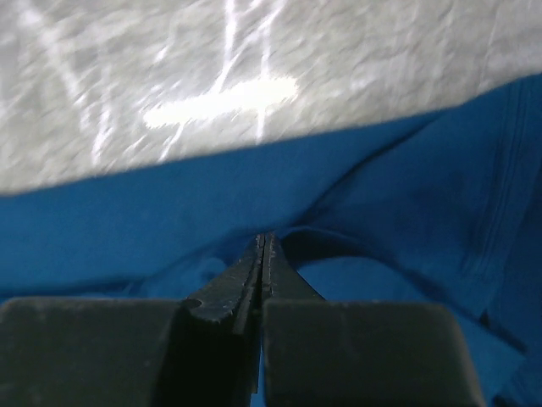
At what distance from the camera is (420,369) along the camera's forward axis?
0.097ft

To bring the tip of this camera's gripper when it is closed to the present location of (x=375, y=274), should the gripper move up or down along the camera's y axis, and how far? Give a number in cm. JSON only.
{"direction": "down", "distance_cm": 2.0}

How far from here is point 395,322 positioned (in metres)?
0.032

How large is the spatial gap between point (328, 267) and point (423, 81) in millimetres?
103

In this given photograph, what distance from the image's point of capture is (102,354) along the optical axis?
0.101 ft

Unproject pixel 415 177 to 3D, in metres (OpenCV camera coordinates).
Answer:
(0.065, -0.011, 0.156)

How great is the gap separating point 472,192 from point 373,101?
0.062 m

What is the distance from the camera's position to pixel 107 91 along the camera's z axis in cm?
19.4

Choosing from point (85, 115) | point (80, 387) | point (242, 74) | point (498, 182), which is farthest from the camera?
point (85, 115)

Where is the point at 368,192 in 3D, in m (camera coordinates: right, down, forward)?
(0.045, -0.005, 0.165)

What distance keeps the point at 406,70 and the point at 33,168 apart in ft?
0.794

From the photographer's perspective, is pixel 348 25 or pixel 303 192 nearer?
pixel 348 25

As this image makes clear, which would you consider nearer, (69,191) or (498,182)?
(498,182)

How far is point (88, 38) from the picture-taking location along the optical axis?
187mm

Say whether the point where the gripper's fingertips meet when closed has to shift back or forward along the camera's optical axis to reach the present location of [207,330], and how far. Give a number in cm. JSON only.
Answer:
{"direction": "back", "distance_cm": 10.6}

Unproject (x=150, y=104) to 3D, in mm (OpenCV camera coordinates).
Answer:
(-73, -56, 189)

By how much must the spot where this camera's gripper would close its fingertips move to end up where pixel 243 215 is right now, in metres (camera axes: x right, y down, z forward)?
(-0.014, -0.011, 0.041)

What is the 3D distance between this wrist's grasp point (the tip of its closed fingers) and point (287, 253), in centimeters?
3.6

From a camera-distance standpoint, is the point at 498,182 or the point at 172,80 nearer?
the point at 498,182

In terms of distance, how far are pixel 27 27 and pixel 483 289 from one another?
0.957ft

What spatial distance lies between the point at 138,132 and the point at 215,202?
0.062 metres

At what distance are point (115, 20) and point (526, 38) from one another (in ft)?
0.651

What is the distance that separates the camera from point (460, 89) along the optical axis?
0.482ft

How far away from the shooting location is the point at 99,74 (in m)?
0.192

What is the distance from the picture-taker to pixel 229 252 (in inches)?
7.78

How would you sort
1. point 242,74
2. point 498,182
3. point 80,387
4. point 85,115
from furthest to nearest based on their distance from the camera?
point 85,115 > point 242,74 > point 498,182 > point 80,387

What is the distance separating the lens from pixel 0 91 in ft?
0.705
